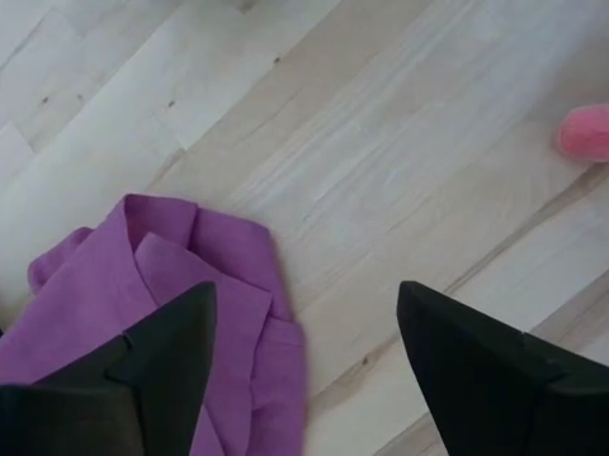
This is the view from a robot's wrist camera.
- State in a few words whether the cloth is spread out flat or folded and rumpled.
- folded and rumpled
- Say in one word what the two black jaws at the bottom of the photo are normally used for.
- gripping
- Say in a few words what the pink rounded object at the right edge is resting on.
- the light wood-grain surface
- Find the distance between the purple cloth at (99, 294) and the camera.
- Approx. 8.6 inches.
